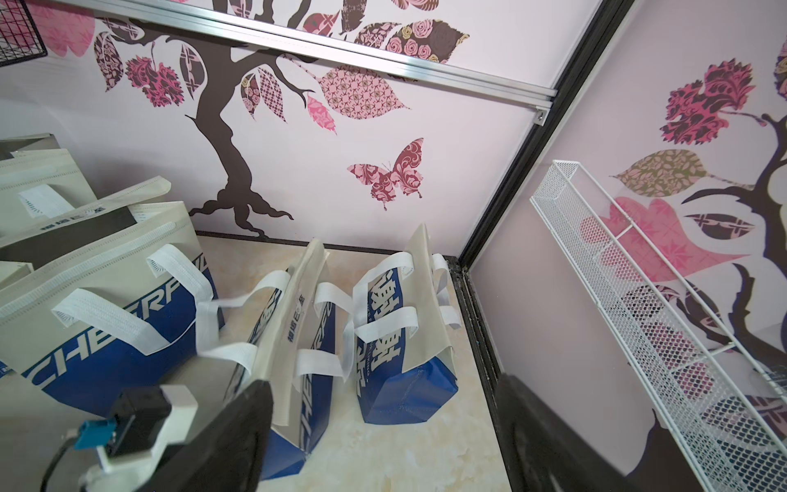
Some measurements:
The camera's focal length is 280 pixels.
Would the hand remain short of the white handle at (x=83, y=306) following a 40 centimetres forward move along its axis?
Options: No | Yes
No

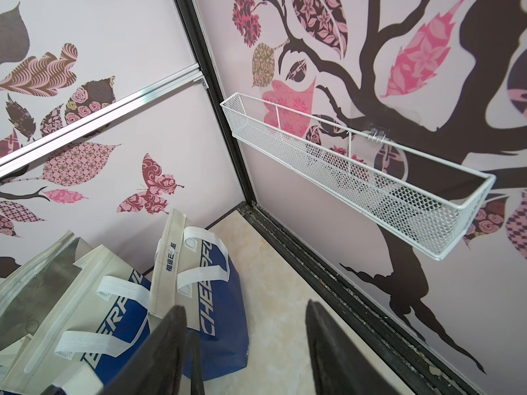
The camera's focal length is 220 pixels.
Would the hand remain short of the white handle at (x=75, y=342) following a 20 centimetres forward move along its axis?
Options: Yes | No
No

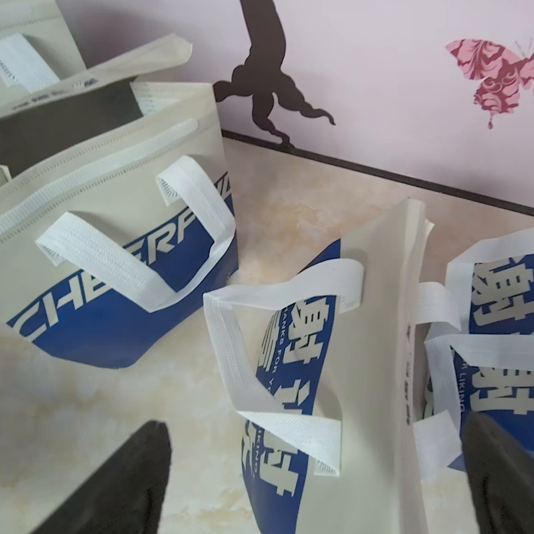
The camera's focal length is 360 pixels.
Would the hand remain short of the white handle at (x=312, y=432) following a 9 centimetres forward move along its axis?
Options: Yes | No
No

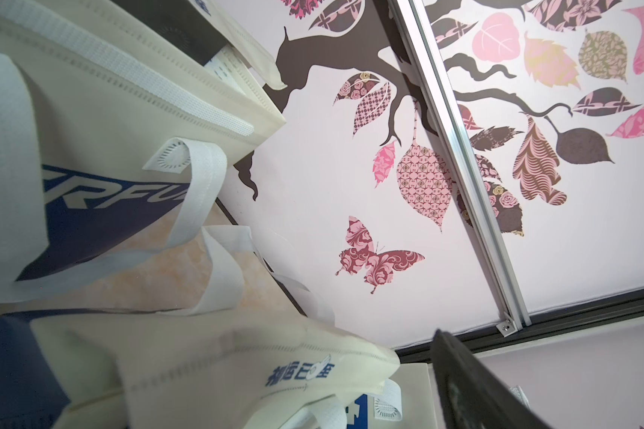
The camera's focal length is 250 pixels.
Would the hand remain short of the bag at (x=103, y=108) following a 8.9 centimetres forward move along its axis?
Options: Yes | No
No

